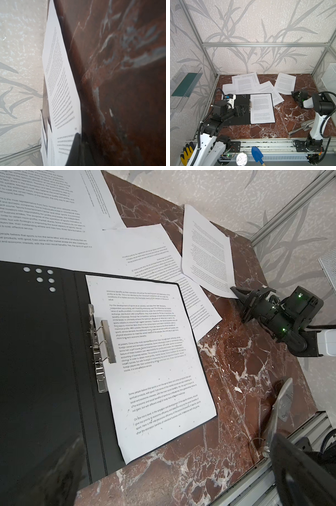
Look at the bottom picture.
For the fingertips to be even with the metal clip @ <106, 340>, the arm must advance 20.2 centimeters.
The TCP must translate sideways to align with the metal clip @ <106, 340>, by 10.7 centimeters to the left.
